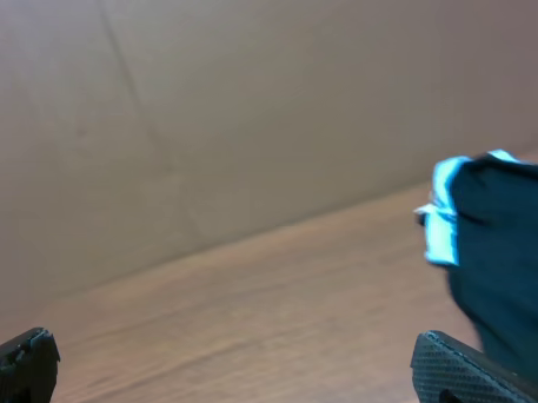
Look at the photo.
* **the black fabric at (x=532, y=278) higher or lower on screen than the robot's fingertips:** Higher.
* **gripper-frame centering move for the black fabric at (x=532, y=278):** Right 248 mm, then down 112 mm.
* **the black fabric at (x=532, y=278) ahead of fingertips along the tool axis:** 194 mm.
